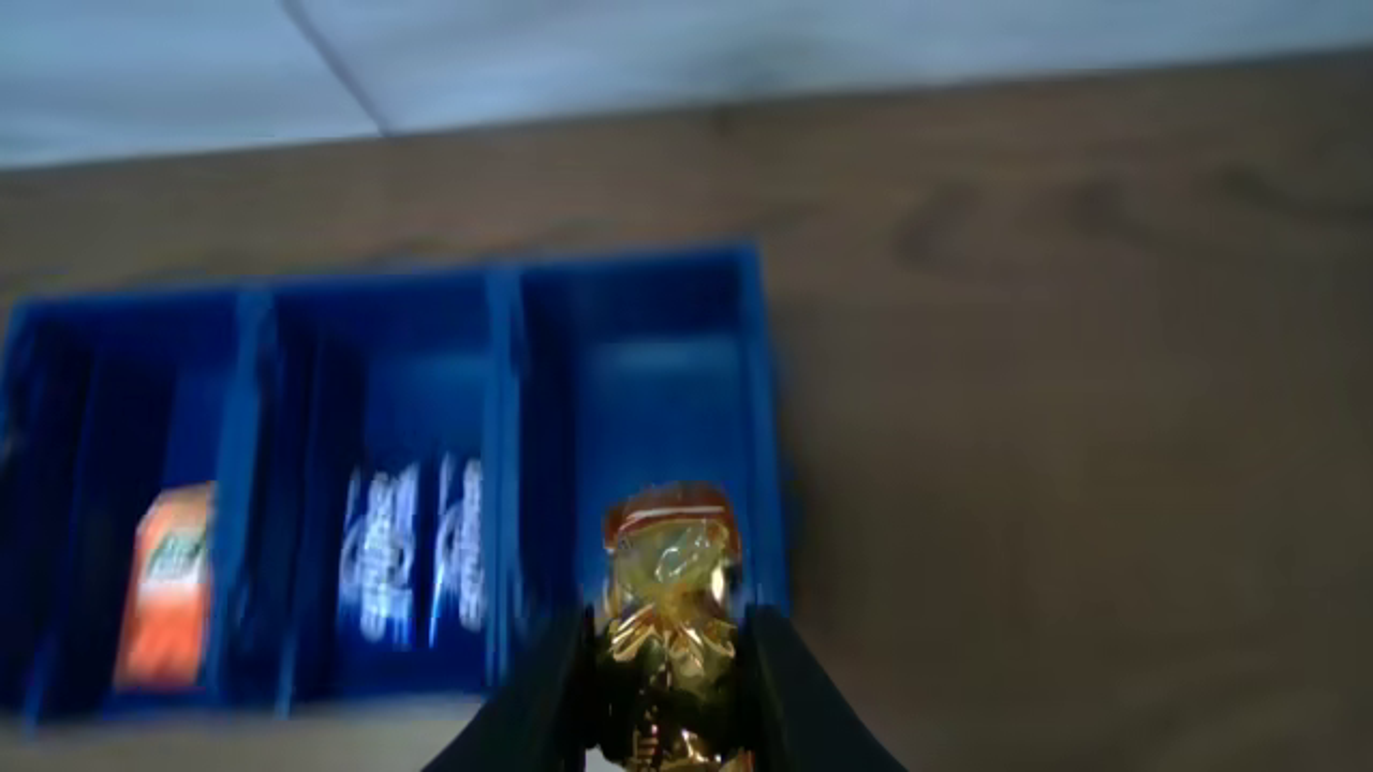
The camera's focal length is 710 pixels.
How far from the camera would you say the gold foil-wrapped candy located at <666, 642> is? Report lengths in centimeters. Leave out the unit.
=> 8.4
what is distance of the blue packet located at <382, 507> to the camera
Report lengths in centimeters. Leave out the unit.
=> 30.4
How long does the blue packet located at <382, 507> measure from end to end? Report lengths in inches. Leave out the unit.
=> 2.9
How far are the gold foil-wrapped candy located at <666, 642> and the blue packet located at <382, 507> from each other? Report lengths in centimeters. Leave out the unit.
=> 25.5
